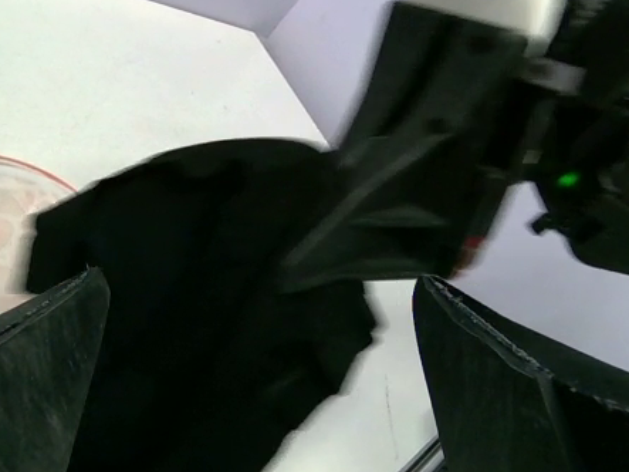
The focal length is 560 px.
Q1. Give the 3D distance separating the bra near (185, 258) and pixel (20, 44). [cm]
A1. 50.1 cm

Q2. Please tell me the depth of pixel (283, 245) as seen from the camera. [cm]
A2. 18.3 cm

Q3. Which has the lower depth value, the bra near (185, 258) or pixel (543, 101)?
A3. the bra near (185, 258)

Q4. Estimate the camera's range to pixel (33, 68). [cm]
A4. 53.7 cm

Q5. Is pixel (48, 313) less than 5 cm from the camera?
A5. no

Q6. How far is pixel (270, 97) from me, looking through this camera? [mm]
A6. 869 mm

